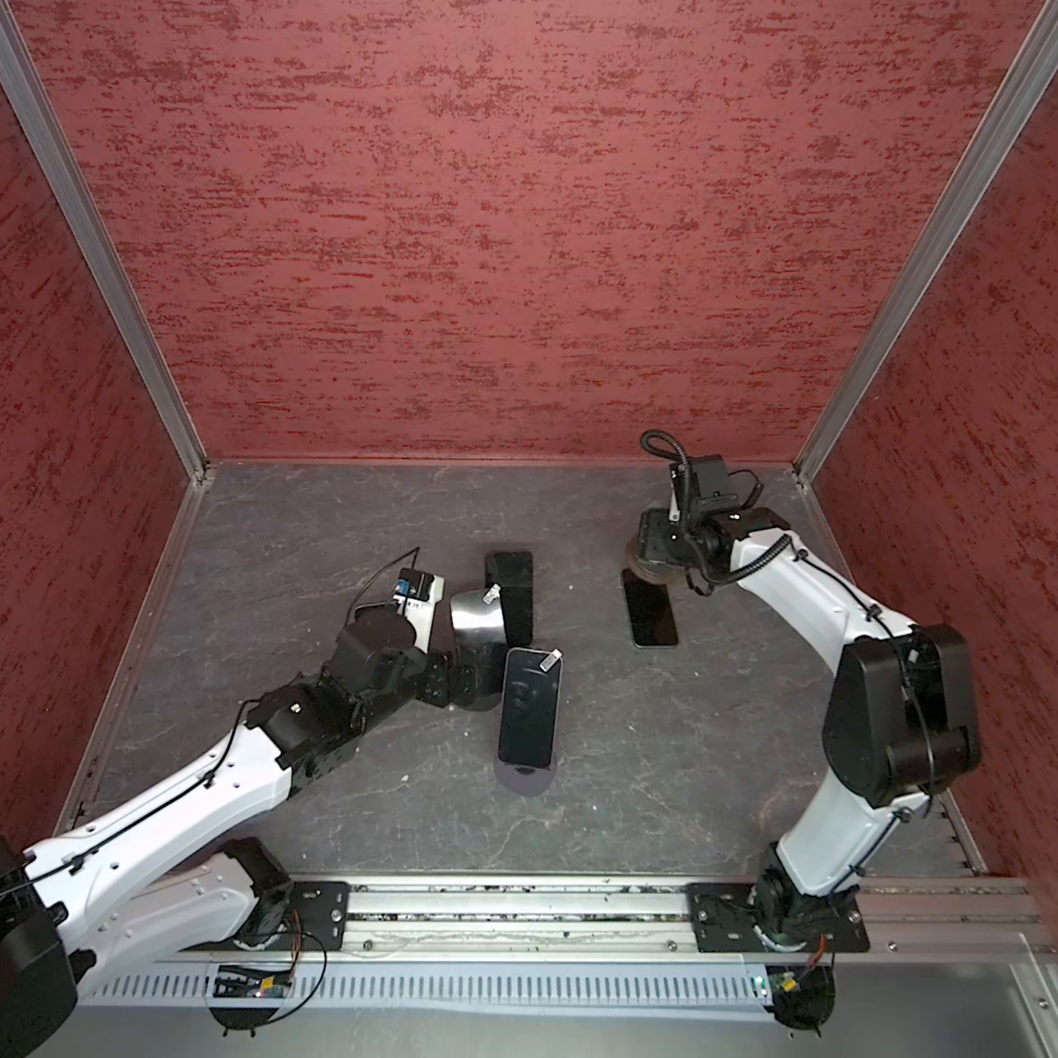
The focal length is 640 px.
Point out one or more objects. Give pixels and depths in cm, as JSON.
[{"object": "purple phone stand", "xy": [526, 779], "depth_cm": 86.0}, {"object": "black phone on rear stand", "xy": [515, 571], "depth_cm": 93.8}]
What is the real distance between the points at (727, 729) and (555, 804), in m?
0.274
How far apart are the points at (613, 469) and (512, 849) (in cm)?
71.2
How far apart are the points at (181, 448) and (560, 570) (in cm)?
75.1
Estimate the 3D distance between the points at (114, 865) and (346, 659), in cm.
22.2
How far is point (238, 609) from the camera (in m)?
1.033
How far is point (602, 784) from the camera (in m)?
0.861
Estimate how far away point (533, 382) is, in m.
1.114
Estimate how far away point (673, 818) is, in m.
0.834
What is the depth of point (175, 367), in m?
1.102
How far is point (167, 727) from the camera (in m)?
0.907
